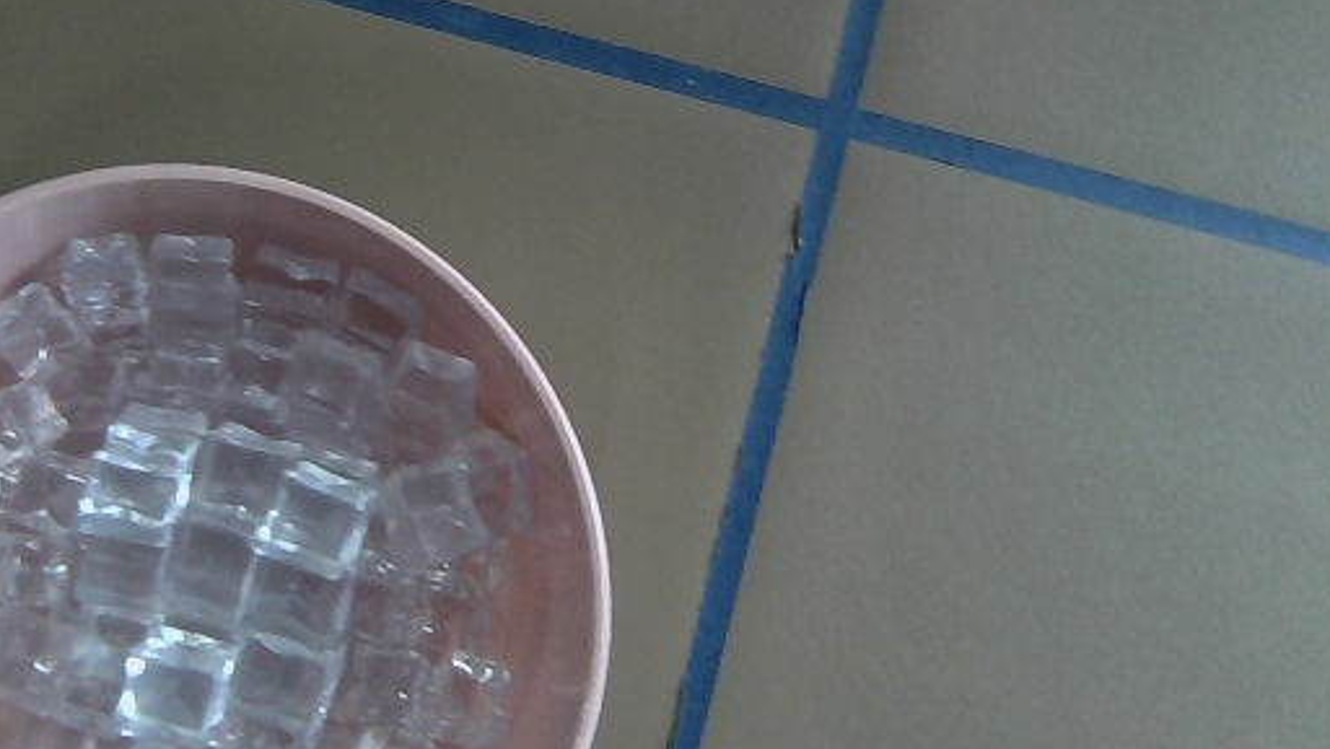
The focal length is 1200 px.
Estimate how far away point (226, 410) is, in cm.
32.4
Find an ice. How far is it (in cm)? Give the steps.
Pixel: (29, 327)
Edge pixels: (12, 297), (54, 365)
Span in pixels = sqrt((54 - 12)**2 + (365 - 297)**2) = 80 px
Physical span ~ 2.2 cm
Depth = focal length * physical span / span in pixels = 1200 * 2.2 / 80 = 33.0 cm
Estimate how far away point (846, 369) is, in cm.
37.4
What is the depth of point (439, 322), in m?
0.327
